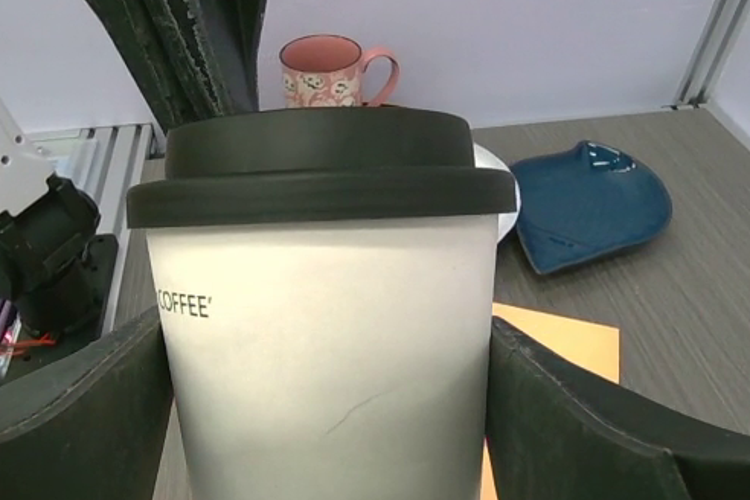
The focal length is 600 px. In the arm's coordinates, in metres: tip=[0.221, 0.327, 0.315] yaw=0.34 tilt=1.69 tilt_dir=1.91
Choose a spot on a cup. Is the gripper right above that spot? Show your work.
Cup: at (325, 294)
Where the gripper would land: (325, 328)
Gap right in the picture ~ 0.001 m
Gap up in the picture ~ -0.026 m, ignoring height (the point only appears above the landing spot because of the viewpoint)
Picture right, in the arm's axes = (cos(yaw), sin(yaw)) = (cos(0.34), sin(0.34)) = (0.943, 0.333)
Picture up, in the arm's axes = (-sin(yaw), cos(yaw)) = (-0.333, 0.943)
Move = gap right * picture right + gap up * picture up = 0.001 * (0.943, 0.333) + (-0.026) * (-0.333, 0.943) = (0.010, -0.024) m
Target = tip + move = (0.221, 0.327) + (0.010, -0.024) = (0.231, 0.303) m
Distance to move = sqrt(0.010**2 + (-0.024)**2) = 0.026 m
Lined up (within 0.02 m)? 0.026 >= 0.02, so no
